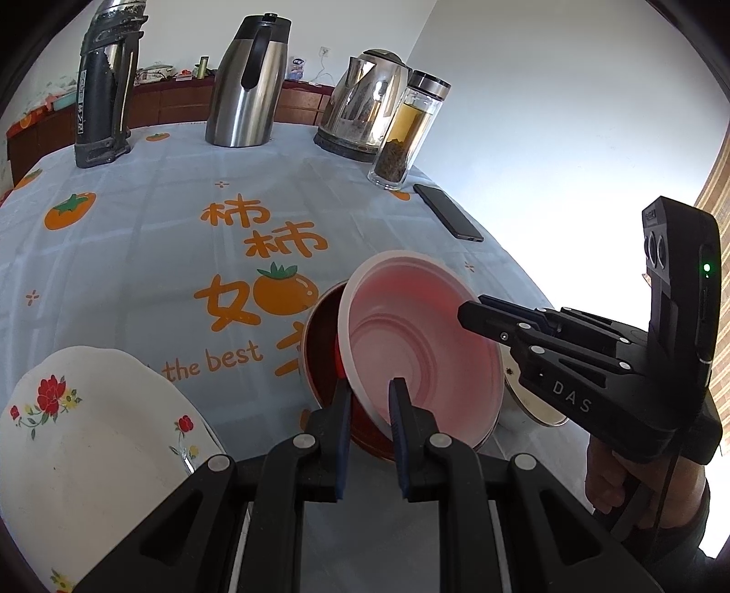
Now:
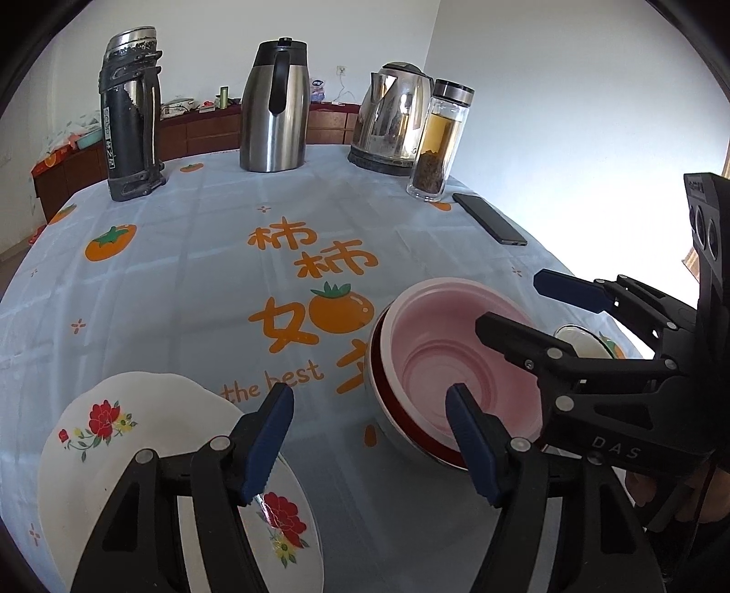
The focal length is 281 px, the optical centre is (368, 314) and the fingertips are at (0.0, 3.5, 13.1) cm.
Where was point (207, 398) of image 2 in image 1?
[147, 376]
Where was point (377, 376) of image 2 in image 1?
[313, 360]
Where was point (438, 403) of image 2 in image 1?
[382, 382]
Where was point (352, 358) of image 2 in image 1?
[292, 340]
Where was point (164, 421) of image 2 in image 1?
[107, 398]
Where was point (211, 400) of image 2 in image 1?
[151, 378]
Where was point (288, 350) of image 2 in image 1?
[230, 329]
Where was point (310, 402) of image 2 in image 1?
[248, 383]
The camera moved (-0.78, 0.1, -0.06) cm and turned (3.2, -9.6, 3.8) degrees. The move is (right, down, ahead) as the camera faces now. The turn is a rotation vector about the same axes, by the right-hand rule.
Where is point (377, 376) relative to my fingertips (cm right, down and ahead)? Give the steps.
Match in image 1: (313, 360)
Lens distortion: too large to triangulate
Estimated depth ≈ 13.4 cm
Right of the camera = (x − centre x) × depth / focal length = (377 − 368) × 13.4 / 281 = 0.4 cm
Down from the camera = (y − centre y) × depth / focal length = (376 − 314) × 13.4 / 281 = 3.0 cm
Offset = (right, down, depth) − fingertips = (0.4, 3.0, 13.4) − (0.0, 3.5, 13.1) = (0.4, -0.5, 0.3) cm
If I closed now, would that point be between the fingertips? yes
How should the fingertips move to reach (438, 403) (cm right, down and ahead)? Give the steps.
Match in image 1: (382, 382)
Lens distortion: small
Without the rotation = (382, 382) rotated by (-3.2, 9.6, -3.8) degrees = (436, 398)
Shift in y = 398 − 403 = -5 px, too small to triangulate
Estimated depth ≈ 18.2 cm
Right of the camera ≈ 4.8 cm
Down from the camera ≈ 6.2 cm
Offset = (right, down, depth) − fingertips = (4.8, 6.2, 18.2) − (0.0, 3.5, 13.1) = (4.8, 2.7, 5.1) cm
If I closed now, would that point be between the fingertips? no
